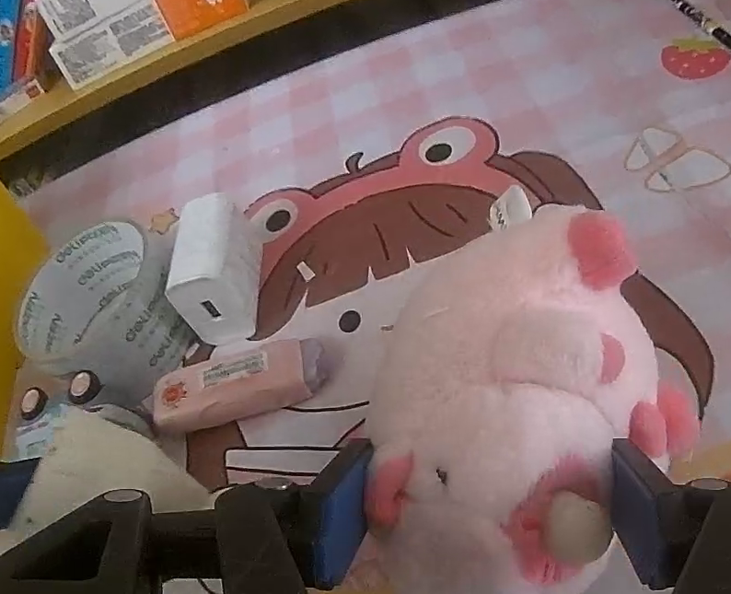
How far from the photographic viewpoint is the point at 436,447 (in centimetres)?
12.7

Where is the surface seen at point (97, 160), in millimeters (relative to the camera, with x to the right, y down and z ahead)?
(-199, -97, 469)

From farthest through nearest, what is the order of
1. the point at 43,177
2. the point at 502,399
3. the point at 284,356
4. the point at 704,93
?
1. the point at 43,177
2. the point at 704,93
3. the point at 284,356
4. the point at 502,399

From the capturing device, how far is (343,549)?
0.361ft

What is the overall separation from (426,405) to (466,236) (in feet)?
0.565

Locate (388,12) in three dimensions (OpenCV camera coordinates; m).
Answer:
(0.011, -0.203, 0.464)

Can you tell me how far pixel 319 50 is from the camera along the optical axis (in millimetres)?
467

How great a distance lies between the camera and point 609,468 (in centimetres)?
12.0

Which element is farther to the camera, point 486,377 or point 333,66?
point 333,66

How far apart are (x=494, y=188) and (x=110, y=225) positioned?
19.0cm

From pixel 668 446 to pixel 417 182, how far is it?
0.708 feet

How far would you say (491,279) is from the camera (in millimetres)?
152

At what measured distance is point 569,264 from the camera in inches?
5.76

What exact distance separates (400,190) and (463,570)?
0.234 metres

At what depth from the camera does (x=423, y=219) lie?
313mm

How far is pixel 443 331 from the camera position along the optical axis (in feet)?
0.489

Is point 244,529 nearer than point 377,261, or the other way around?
point 244,529

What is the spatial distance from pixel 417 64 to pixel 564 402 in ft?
1.044

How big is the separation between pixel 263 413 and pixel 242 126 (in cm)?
21.3

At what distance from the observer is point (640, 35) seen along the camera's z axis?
13.76 inches

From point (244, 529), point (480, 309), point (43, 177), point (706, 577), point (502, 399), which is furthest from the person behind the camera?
point (43, 177)

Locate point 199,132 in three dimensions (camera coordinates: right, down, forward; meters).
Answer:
(-0.112, -0.107, 0.437)

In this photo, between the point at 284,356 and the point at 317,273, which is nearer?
the point at 284,356
